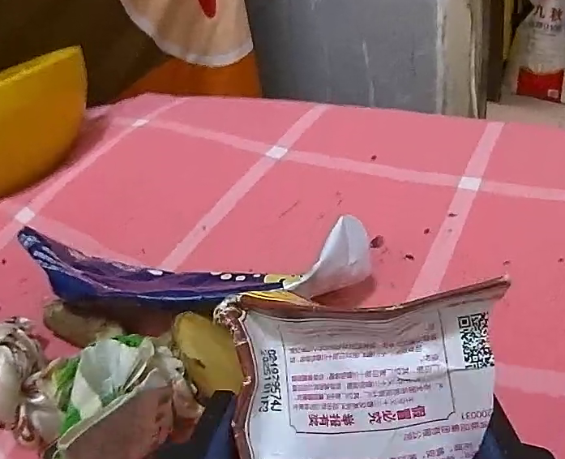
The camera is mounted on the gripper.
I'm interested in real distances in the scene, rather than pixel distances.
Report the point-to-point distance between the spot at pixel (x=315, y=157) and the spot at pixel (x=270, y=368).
168 mm
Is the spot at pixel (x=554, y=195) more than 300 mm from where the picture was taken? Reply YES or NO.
NO
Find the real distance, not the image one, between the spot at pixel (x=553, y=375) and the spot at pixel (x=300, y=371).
79 mm
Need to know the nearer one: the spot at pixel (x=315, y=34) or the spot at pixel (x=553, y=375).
the spot at pixel (x=553, y=375)
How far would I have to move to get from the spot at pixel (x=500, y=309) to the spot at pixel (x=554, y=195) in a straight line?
75 mm
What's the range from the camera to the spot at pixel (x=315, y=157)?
259 mm
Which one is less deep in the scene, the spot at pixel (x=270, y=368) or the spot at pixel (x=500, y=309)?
the spot at pixel (x=270, y=368)
